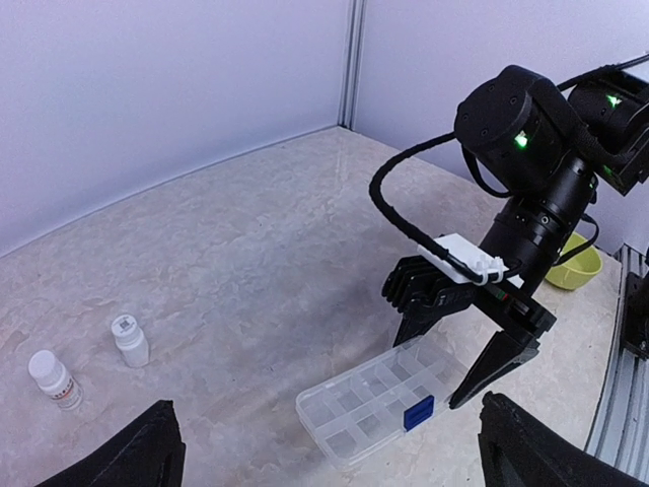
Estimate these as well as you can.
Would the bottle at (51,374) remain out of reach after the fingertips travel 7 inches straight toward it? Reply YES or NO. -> YES
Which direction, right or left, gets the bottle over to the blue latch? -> right
